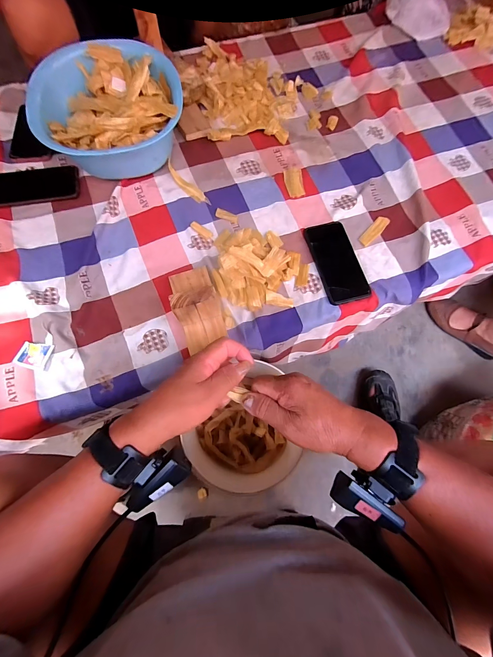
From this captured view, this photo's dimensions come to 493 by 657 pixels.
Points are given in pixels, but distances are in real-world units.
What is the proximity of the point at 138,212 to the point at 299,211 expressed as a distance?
31.6 centimetres

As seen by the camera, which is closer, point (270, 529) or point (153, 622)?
point (153, 622)

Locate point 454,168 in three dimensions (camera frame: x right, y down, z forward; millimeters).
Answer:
(436, -337, 592)

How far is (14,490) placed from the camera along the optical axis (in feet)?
0.967

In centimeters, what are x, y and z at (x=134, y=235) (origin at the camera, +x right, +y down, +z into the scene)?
(-21.4, -17.9, 54.0)

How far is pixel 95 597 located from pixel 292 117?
87.5 cm

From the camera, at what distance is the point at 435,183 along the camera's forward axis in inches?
22.66

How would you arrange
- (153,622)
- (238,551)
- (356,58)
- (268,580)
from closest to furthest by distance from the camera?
(153,622) → (268,580) → (238,551) → (356,58)

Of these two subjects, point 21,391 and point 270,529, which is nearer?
point 270,529

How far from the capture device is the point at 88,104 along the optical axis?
0.553m

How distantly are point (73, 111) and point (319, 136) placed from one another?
0.498m

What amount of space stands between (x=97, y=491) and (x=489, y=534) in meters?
0.343

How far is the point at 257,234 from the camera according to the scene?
0.537 meters

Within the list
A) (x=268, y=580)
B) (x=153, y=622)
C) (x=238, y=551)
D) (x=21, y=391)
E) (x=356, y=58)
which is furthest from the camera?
(x=356, y=58)

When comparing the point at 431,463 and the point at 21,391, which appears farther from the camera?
the point at 21,391

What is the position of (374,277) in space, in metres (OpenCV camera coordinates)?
(0.234, -0.093, 0.517)

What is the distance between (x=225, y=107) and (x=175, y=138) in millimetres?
135

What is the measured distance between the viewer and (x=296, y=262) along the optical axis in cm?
52.4

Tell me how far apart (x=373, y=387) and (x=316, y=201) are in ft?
1.650

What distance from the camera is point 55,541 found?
24.2 cm

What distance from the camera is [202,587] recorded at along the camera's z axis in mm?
258

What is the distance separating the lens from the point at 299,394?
0.295 metres

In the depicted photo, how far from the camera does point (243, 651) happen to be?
20.7 centimetres
